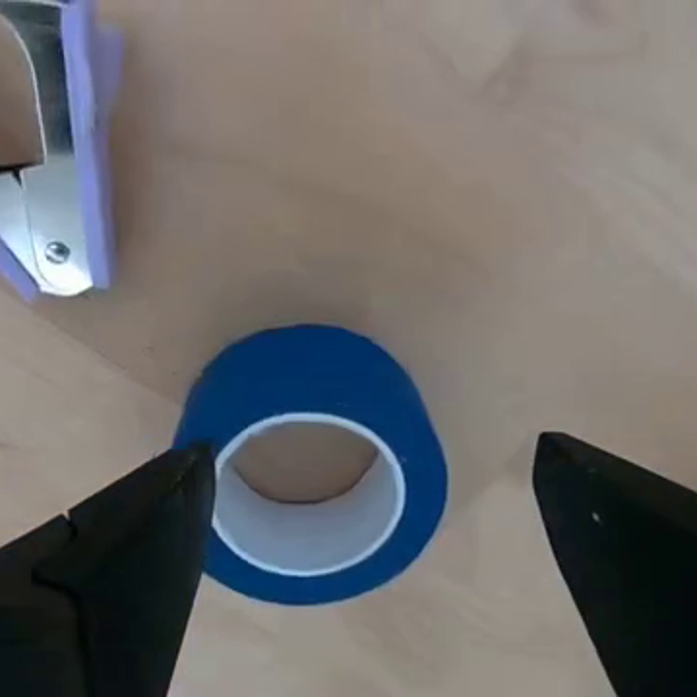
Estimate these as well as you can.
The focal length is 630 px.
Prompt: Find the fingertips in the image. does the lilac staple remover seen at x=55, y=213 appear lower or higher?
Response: Higher

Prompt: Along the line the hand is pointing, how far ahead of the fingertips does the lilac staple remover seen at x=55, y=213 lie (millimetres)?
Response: 24 millimetres

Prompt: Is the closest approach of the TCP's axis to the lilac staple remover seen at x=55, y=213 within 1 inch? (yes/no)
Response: No

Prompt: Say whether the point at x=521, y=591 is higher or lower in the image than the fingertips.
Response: Lower

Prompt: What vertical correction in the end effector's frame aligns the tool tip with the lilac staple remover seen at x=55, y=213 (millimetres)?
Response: 39 millimetres up

